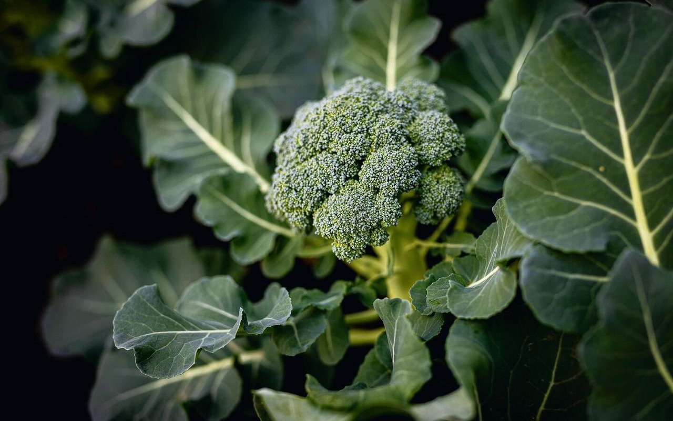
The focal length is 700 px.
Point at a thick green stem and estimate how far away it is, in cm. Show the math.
Pixel: (403, 257)
Endpoints: (399, 297), (406, 203)
Size in pixels = √((406 − 399)² + (297 − 203)²) = 94 px
Actual size ≈ 5.9 cm
Distance from the camera = focal length × actual size ÷ size in pixels = 700 × 5.9 ÷ 94 = 43.9 cm
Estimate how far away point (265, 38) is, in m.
0.574
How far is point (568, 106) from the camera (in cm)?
34.2
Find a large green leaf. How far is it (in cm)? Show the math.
Pixel: (213, 155)
Endpoints: (162, 62), (279, 274)
Size in pixels = √((279 − 162)² + (274 − 62)²) = 242 px
Actual size ≈ 17.2 cm
Distance from the camera = focal length × actual size ÷ size in pixels = 700 × 17.2 ÷ 242 = 49.8 cm
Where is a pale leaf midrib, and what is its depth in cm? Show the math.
Pixel: (629, 164)
Endpoints: (595, 31), (655, 265)
Size in pixels = √((655 − 595)² + (265 − 31)²) = 242 px
Actual size ≈ 11.6 cm
Distance from the camera = focal length × actual size ÷ size in pixels = 700 × 11.6 ÷ 242 = 33.6 cm
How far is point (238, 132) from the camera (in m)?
0.501
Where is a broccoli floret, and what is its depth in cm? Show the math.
Pixel: (366, 163)
Endpoints: (268, 207), (452, 122)
Size in pixels = √((452 − 268)² + (207 − 122)²) = 203 px
Actual size ≈ 11.7 cm
Distance from the camera = focal length × actual size ÷ size in pixels = 700 × 11.7 ÷ 203 = 40.3 cm
